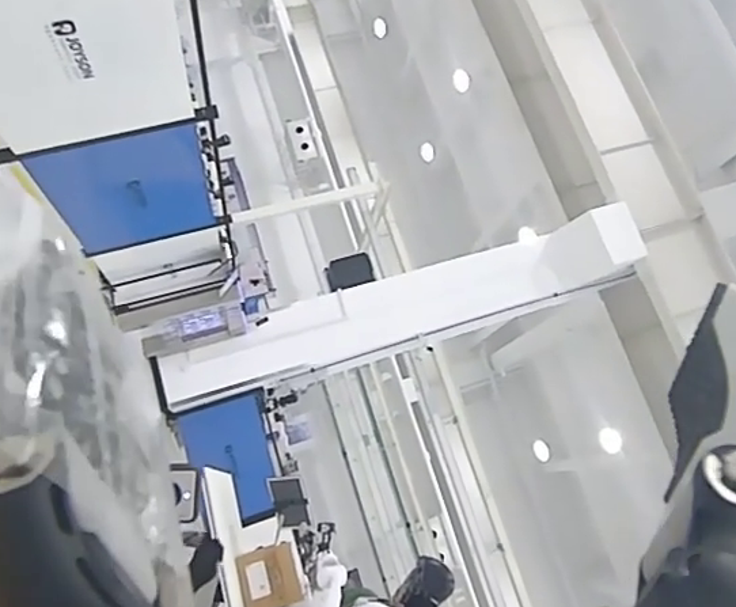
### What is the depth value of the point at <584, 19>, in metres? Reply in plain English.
In this image, the depth of the point at <584, 19> is roughly 7.50 m.

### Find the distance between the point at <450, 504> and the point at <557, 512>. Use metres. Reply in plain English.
Going straight from the point at <450, 504> to the point at <557, 512> covers 1.47 m.

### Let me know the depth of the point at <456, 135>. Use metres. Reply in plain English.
The distance between the lens and the point at <456, 135> is 8.49 m.

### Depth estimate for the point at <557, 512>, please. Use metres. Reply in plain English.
From the lens, the point at <557, 512> is about 8.99 m away.

